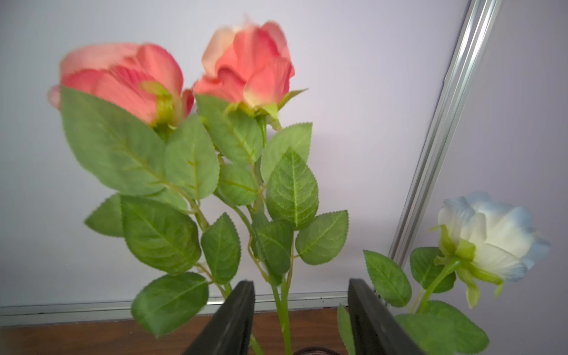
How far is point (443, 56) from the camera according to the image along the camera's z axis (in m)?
0.356

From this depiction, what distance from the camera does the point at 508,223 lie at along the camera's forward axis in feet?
0.508

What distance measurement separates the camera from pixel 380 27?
0.326 m

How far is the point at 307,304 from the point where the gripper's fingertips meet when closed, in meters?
0.463

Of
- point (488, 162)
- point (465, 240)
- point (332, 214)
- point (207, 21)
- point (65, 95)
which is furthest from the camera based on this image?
point (488, 162)

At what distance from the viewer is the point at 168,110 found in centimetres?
13.1

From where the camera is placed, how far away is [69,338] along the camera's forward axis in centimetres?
38.2

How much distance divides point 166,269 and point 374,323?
12.1 centimetres

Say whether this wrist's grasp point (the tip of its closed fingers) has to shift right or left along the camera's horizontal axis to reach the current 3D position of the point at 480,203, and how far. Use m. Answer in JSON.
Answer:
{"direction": "right", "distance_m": 0.161}

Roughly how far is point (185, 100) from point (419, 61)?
0.396 m

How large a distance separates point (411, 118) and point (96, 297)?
28.41 inches

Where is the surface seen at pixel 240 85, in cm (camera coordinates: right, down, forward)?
(-3.4, -5.8, 13.5)

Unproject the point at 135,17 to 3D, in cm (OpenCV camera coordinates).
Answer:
(-21.6, -20.8, 27.8)

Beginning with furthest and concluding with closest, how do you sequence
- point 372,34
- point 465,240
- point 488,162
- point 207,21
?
point 488,162 > point 372,34 > point 207,21 > point 465,240

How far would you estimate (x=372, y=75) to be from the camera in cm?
34.8

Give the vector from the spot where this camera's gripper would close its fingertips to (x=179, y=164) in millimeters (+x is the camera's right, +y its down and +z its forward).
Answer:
(-70, -58, 29)

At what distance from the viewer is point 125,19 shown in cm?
27.7

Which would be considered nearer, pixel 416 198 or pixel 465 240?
pixel 465 240

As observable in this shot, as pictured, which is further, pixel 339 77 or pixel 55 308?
pixel 55 308

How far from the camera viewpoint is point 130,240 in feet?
0.364

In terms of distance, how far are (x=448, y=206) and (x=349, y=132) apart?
0.715 feet

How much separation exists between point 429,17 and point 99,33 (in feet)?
1.665

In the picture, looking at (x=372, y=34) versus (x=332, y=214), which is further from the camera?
(x=372, y=34)

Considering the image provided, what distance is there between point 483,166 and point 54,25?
73.6 centimetres

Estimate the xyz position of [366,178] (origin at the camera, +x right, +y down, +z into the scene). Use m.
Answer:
(0.159, 0.002, 0.411)

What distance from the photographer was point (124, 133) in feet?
0.354

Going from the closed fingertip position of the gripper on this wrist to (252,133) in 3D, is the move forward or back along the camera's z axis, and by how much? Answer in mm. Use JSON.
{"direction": "forward", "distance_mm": 55}
